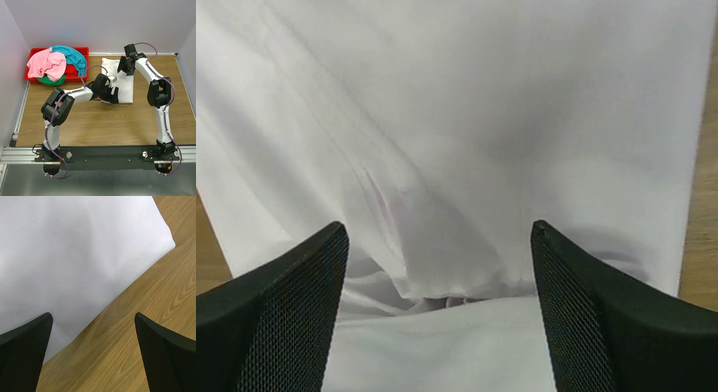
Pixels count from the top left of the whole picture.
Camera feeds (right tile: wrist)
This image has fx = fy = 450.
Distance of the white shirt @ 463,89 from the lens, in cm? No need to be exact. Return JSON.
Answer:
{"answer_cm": 18}
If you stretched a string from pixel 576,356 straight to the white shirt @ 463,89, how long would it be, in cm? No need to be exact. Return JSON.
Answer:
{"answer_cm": 11}
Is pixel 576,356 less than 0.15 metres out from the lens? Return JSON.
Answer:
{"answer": true}
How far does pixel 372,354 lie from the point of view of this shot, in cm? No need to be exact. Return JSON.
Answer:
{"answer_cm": 25}
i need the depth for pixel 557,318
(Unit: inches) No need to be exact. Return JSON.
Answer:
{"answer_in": 5}
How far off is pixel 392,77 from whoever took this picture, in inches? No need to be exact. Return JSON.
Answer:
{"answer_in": 7}
